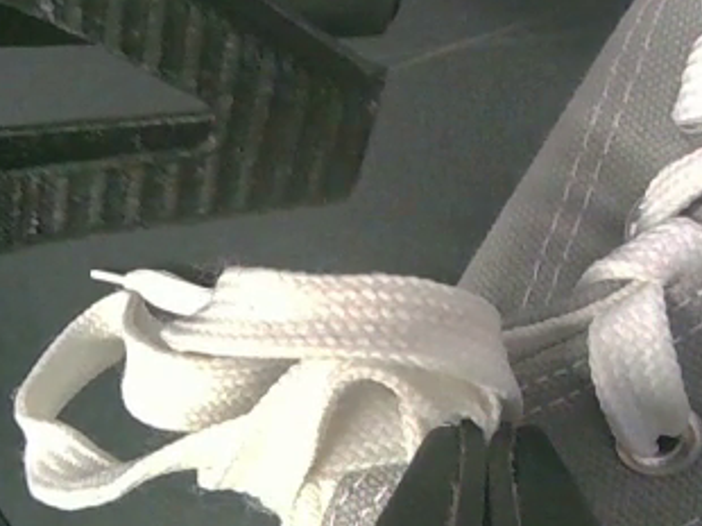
In this image, the depth of point (91, 26) is roughly 7.9 cm.
Measured from the camera, point (293, 484) is 10.6 cm away.
Point (601, 57) has a depth from the camera of 11.7 cm.
The distance between the camera and point (392, 461) comes out to 9.8 cm.
Between point (236, 379) and point (223, 30), the one that lies farther from the camera is point (236, 379).
